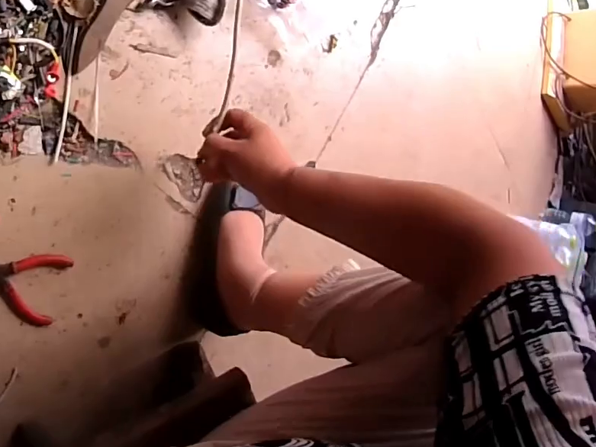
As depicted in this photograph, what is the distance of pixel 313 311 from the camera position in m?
0.492

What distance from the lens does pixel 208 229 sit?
24.75 inches

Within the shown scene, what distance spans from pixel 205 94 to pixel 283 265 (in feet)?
0.948

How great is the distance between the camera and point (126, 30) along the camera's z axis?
0.523 meters

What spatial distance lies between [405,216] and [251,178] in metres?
0.167

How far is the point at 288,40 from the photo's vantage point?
26.13 inches

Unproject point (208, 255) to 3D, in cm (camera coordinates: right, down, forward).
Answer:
(-12.1, 4.4, 63.7)

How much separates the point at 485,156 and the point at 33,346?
106.8 cm

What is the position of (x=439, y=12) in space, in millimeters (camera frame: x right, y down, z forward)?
(339, -432, 930)

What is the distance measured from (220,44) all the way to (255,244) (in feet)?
0.897

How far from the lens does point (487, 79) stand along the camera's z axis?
108.9 cm

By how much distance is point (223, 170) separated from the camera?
1.592 ft

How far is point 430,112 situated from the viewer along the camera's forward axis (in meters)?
0.943

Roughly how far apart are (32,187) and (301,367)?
53.5 cm

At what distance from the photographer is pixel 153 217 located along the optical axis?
1.918 feet

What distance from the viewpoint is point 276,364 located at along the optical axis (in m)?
0.768

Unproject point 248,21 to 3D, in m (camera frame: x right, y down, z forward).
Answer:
(-0.059, -0.282, 0.620)

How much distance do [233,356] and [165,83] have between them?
1.397 feet
